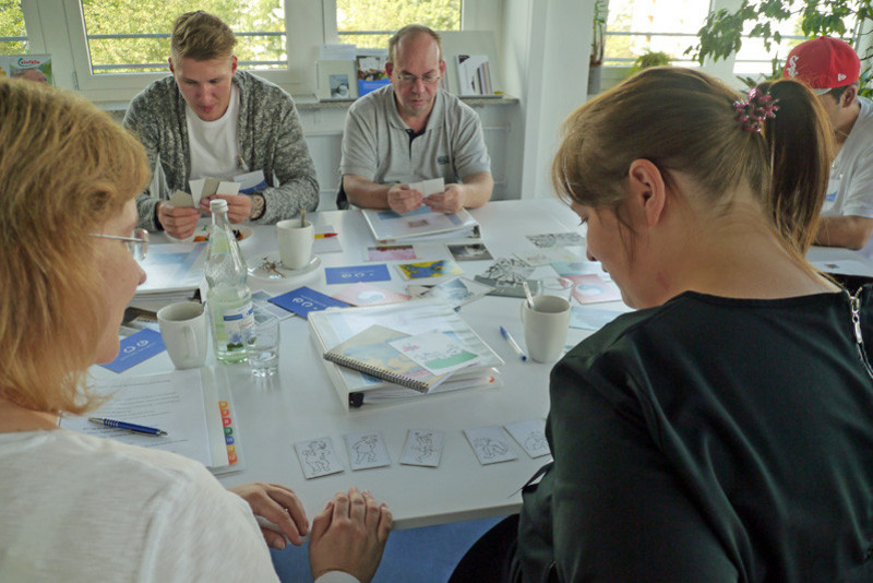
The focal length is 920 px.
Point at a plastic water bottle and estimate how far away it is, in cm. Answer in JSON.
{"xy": [227, 288], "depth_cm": 168.9}
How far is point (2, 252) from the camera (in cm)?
99.8
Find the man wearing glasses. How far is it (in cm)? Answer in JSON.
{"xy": [414, 135], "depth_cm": 289.1}
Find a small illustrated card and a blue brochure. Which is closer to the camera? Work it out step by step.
Small illustrated card: pixel (435, 352), depth ≈ 161.5 cm
Blue brochure: pixel (306, 301), depth ≈ 190.3 cm
Depths: 161.5 < 190.3
Answer: small illustrated card
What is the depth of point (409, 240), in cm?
225.9
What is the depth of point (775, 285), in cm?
115.8
